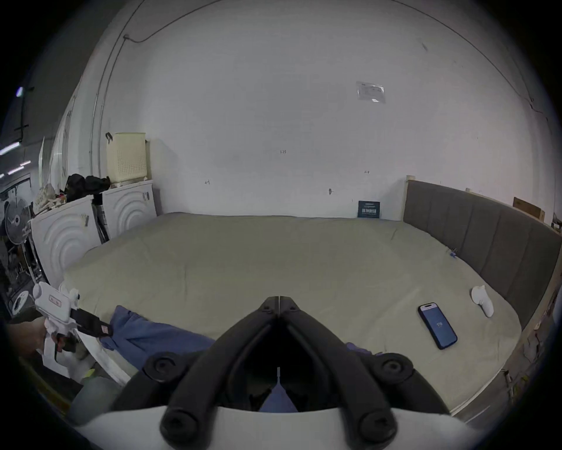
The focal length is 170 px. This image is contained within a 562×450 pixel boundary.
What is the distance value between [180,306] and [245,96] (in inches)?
54.41

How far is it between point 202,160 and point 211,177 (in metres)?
0.17

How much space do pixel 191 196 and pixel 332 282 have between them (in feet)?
4.54

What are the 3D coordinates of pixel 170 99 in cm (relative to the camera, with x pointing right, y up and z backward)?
(-107.6, 122.9, -107.0)

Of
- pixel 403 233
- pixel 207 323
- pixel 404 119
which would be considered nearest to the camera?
pixel 207 323

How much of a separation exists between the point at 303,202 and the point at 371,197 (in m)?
0.53

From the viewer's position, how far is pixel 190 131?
1167mm

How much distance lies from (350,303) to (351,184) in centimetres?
95.7

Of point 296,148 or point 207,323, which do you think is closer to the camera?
point 207,323

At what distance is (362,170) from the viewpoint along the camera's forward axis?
1.08 meters

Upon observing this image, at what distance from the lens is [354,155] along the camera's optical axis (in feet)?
3.48

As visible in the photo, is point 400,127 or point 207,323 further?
point 400,127

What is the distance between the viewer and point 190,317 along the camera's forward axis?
338mm

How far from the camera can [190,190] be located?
1.34 metres

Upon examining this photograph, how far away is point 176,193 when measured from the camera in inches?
54.19

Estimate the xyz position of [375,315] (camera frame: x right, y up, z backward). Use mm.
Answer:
(237, -227, -335)

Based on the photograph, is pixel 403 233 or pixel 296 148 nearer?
pixel 403 233

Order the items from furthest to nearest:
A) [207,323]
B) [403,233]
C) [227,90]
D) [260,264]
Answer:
[227,90], [403,233], [260,264], [207,323]

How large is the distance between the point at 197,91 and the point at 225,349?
1.73m

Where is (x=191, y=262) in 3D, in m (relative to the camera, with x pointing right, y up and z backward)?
(-0.349, -0.144, -0.576)

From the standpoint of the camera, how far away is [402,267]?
0.50 meters

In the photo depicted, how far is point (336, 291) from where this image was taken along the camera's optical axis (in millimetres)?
437

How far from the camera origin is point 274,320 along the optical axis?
0.08 meters
